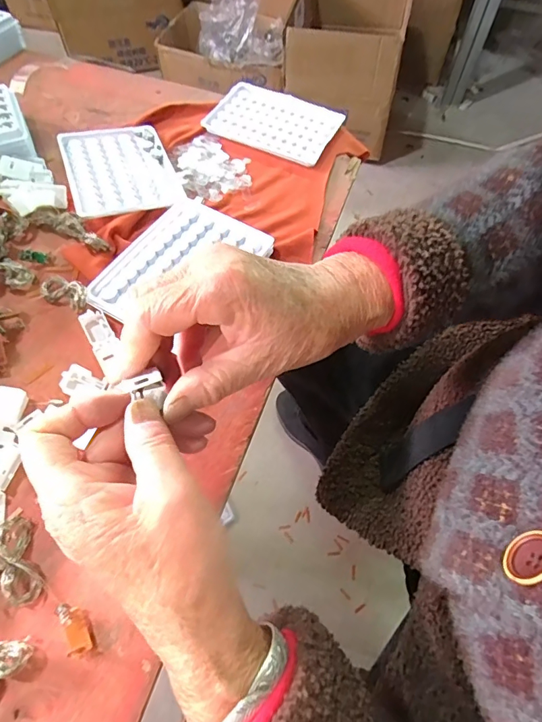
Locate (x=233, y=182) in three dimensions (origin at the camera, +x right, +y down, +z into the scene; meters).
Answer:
(-0.036, -0.173, 0.432)

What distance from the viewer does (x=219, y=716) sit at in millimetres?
172

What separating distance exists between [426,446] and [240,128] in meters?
0.368

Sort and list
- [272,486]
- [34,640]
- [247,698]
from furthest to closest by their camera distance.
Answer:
[272,486]
[34,640]
[247,698]

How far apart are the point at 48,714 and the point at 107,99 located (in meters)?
0.549

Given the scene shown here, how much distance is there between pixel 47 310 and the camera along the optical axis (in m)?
0.346

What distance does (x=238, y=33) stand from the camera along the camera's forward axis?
1.198 meters

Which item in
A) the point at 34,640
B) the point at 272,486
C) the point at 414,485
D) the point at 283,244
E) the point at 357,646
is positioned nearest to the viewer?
the point at 34,640

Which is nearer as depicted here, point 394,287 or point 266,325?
point 266,325

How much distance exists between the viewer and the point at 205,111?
19.08 inches

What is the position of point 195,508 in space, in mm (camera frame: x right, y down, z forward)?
(-31, 60, 181)

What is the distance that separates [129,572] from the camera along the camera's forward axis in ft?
0.567

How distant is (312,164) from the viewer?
45.2 cm

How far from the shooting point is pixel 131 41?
1371 millimetres

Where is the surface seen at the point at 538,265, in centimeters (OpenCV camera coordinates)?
(16.9, -6.0, 28.2)

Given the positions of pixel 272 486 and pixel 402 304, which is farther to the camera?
pixel 272 486

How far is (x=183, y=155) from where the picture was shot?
443 mm

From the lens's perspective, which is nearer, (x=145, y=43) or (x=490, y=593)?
(x=490, y=593)

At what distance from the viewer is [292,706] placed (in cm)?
17.1

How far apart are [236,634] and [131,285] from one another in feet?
0.831

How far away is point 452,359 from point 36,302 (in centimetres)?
36.5

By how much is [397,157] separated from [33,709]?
1.423 m

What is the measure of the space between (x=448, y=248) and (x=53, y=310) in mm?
286
